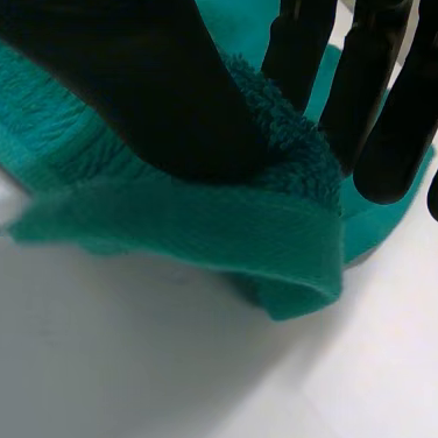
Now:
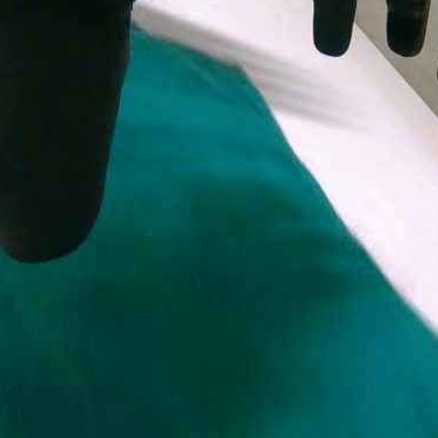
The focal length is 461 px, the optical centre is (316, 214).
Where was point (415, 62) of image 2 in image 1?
out of view
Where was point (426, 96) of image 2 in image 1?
out of view
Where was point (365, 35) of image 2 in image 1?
out of view
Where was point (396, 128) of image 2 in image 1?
out of view
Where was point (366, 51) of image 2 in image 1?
out of view
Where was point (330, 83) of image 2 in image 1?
out of view
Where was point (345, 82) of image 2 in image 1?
out of view
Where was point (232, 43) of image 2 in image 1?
out of view
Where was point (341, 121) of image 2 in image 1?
out of view
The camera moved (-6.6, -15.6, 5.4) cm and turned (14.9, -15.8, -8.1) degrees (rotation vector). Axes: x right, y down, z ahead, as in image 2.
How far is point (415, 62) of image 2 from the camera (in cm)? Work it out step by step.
Same point in image 1: out of view, so can't triangulate
Depth by eye ≈ 76.5 cm
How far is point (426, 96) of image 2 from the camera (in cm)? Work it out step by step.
Same point in image 1: out of view, so can't triangulate
Depth by eye ≈ 74.7 cm
